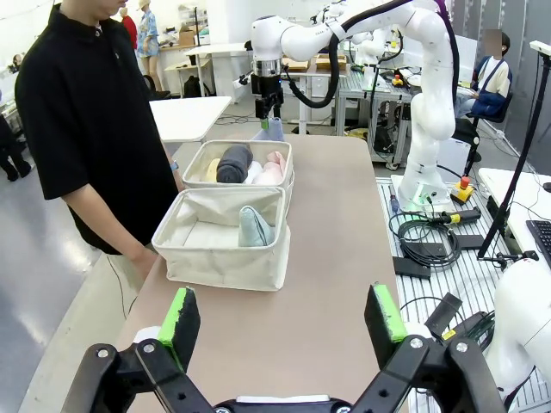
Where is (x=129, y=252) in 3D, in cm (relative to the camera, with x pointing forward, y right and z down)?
(78.3, -39.3, 11.5)

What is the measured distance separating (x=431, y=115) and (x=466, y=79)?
2.380 meters

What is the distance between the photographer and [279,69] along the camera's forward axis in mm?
856

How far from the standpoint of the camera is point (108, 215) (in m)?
0.714

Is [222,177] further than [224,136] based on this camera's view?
No

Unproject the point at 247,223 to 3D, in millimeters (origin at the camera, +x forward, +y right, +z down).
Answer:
(578, -49, 24)

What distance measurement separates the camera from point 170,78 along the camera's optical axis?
424.6cm

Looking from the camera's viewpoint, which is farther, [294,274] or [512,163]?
[512,163]

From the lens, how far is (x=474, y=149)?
221.9 cm

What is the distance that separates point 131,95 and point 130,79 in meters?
0.042

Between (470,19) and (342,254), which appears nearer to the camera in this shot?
(342,254)

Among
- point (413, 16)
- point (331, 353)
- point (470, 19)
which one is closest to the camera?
point (331, 353)

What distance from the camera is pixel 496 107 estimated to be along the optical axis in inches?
91.50

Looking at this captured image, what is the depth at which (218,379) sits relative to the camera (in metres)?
0.522

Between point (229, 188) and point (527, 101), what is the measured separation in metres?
3.875

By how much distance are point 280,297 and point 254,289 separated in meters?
0.061

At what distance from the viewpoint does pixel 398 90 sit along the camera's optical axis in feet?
7.081

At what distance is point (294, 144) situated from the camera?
121.2 cm

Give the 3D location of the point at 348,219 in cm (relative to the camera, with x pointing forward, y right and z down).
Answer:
(85.6, 20.8, 2.7)

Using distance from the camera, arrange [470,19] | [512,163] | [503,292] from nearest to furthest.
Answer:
[503,292] → [512,163] → [470,19]

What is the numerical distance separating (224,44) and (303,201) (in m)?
3.620

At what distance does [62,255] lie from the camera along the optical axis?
6.465 feet

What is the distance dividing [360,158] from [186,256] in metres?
0.752
